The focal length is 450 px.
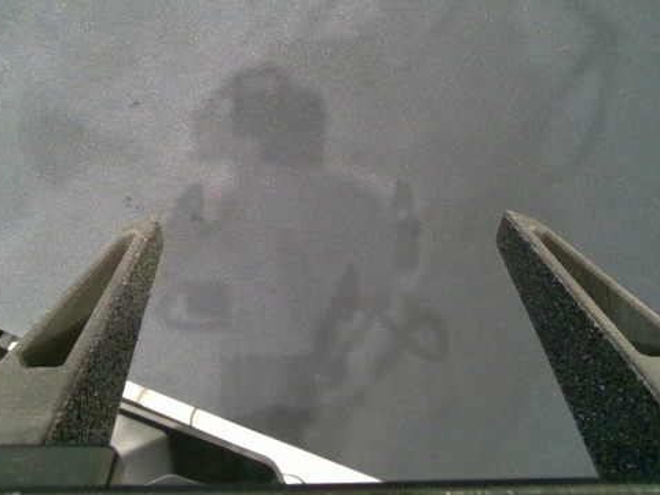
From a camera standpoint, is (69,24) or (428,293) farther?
(428,293)

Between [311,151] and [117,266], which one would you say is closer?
[117,266]

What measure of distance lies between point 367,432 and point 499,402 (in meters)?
0.08

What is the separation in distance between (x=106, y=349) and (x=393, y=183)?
17.1 centimetres

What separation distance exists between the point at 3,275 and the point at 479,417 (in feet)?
0.93

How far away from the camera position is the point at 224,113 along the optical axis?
20.5cm

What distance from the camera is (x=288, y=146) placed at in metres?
0.21

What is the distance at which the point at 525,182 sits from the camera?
0.776 feet

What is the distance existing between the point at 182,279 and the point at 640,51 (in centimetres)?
24.9

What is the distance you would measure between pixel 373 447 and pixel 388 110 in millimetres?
200

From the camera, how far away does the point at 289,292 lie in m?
0.24

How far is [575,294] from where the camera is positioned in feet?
0.31

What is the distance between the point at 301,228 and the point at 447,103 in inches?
3.65

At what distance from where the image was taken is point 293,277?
23.7 centimetres

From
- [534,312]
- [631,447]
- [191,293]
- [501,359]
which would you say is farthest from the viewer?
[501,359]

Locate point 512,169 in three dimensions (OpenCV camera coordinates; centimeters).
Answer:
(9.1, -3.9, 23.3)

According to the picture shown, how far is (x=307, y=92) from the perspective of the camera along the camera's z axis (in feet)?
0.68

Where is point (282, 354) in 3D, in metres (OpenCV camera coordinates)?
(-0.027, 0.060, 0.250)

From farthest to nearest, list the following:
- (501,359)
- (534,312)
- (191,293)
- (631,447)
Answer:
1. (501,359)
2. (191,293)
3. (534,312)
4. (631,447)

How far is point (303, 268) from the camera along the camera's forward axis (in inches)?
9.27

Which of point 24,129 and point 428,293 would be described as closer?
point 24,129

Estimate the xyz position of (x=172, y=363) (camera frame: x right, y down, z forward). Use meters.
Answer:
(-0.088, 0.065, 0.243)

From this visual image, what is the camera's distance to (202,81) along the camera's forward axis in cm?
19.9
